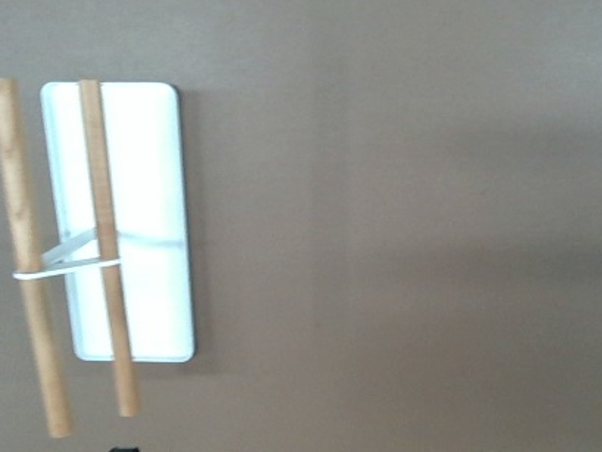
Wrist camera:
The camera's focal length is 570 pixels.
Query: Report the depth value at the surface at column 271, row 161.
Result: The camera is 47.7 cm from the surface at column 271, row 161.
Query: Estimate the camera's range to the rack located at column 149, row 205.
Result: Maybe 49.1 cm.
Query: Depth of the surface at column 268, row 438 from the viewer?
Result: About 53.3 cm from the camera.
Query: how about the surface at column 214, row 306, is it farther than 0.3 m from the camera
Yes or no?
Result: Yes
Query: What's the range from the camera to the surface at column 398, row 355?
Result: About 50.4 cm from the camera.
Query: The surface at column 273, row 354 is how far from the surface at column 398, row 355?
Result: Somewhere around 11.3 cm.
